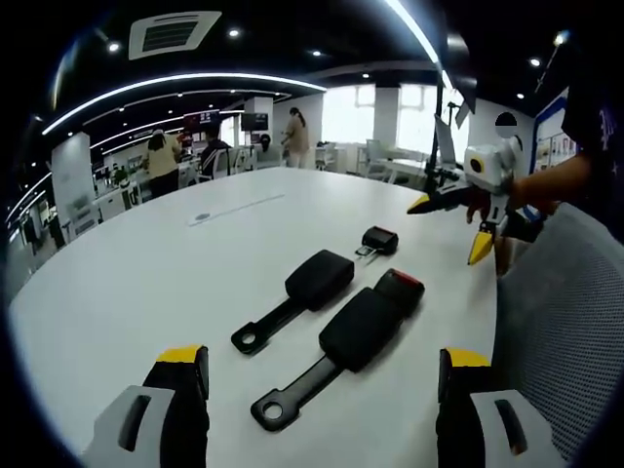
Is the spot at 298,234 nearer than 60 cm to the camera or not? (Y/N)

Y

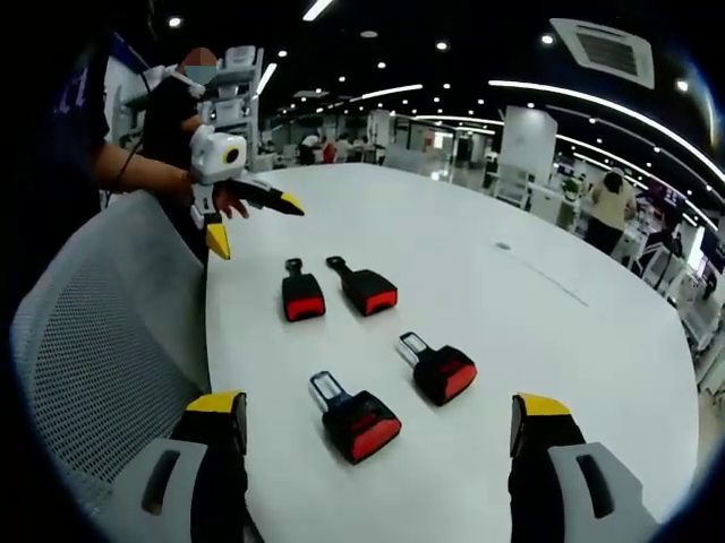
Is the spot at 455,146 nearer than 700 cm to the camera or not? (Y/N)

Y

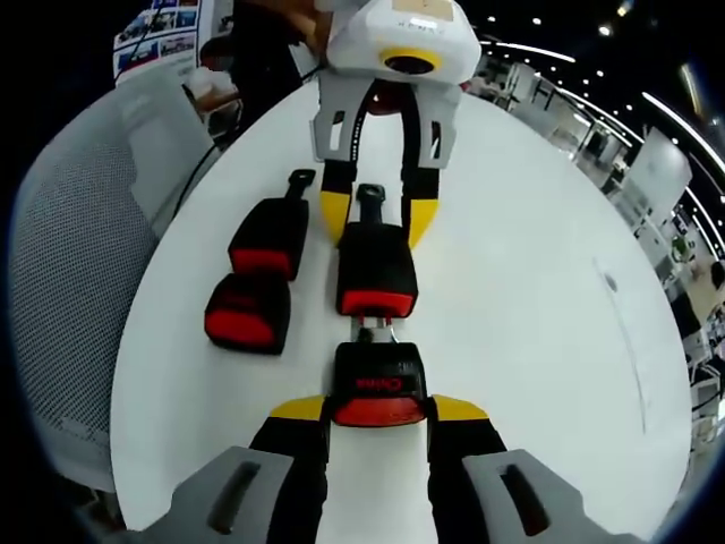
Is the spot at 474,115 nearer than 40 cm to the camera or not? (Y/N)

N

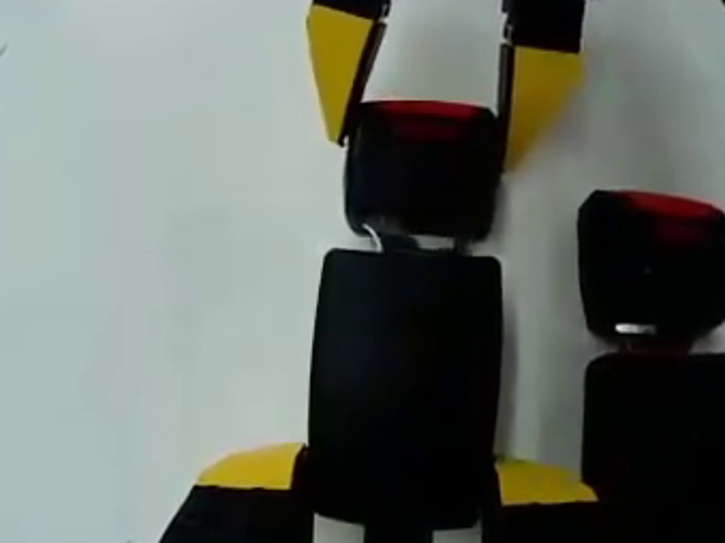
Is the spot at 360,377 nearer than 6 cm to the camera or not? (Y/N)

N

